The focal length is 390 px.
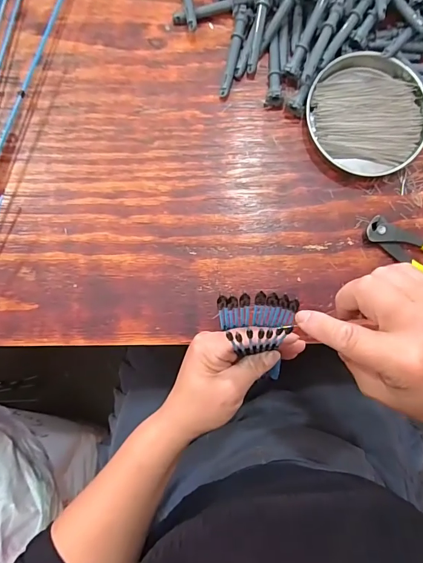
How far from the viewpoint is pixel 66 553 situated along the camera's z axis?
0.970ft

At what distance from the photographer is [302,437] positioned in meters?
0.485

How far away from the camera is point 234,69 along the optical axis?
17.11 inches

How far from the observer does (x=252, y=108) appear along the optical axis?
437 millimetres

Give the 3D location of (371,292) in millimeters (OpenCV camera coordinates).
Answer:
(95, 7, 221)

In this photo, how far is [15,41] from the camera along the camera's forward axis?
0.448m

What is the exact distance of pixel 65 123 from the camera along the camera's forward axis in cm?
43.4

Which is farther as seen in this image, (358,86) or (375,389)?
(358,86)

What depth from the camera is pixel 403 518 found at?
9.88 inches

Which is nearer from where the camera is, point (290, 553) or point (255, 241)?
point (290, 553)

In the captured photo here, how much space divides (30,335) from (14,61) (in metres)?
0.293

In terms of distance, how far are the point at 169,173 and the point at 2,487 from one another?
22.49 inches

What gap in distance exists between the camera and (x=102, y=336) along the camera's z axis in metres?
0.411

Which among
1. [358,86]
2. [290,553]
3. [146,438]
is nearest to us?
[290,553]

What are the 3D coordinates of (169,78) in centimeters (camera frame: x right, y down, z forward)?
(-4.4, -22.2, 44.0)

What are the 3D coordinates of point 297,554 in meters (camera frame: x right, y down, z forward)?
(0.054, 0.170, 0.232)

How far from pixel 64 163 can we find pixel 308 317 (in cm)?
31.9

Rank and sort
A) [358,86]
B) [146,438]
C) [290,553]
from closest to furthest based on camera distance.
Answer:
1. [290,553]
2. [146,438]
3. [358,86]

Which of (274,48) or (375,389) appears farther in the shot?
(274,48)

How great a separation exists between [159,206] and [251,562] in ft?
1.075

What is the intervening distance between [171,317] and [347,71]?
0.340 meters

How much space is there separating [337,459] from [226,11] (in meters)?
0.532

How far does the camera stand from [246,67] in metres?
0.432
